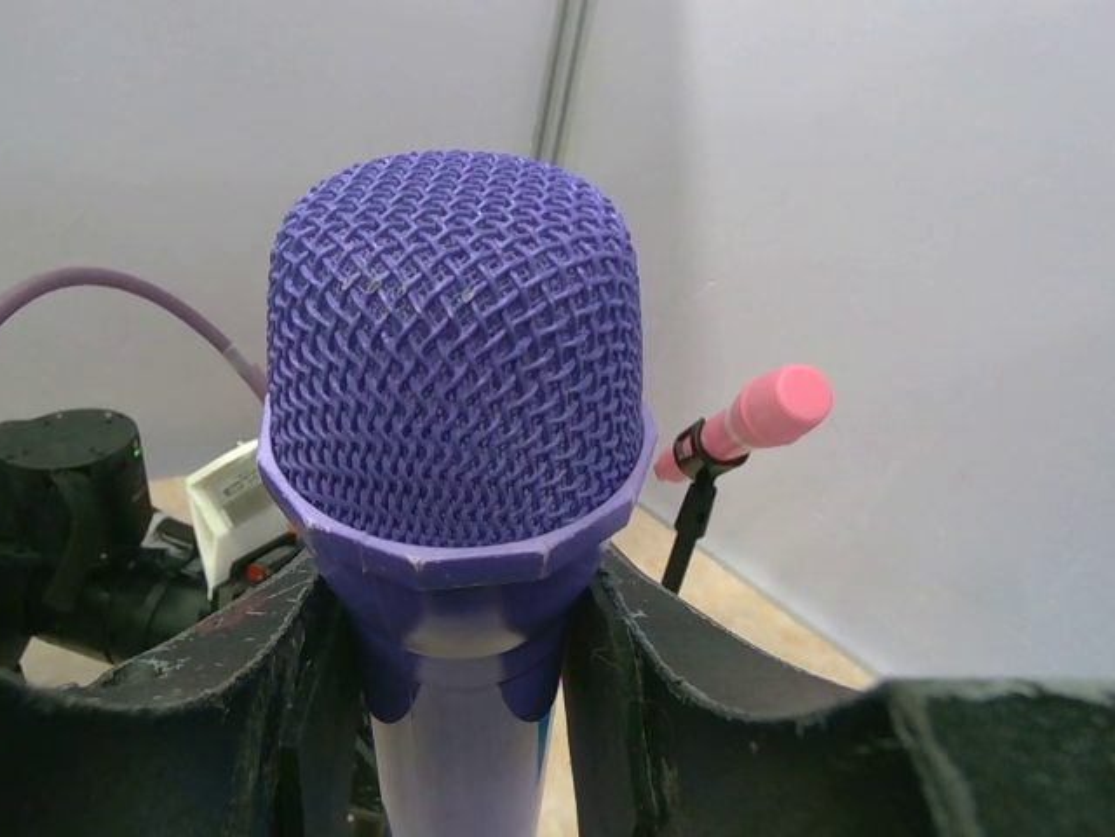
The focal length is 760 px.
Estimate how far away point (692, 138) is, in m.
0.771
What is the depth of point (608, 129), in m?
0.852
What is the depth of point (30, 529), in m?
0.325
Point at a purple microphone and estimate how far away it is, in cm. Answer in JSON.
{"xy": [453, 452], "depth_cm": 7.8}
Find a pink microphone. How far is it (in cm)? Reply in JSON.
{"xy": [783, 405], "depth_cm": 43.5}
